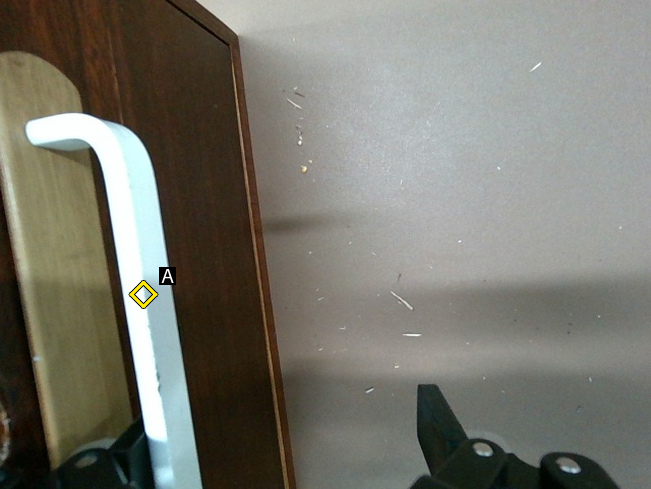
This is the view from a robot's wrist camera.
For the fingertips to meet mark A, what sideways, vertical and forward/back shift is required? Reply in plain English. 4.1 cm left, 5.4 cm up and 5.0 cm back in the gripper frame.
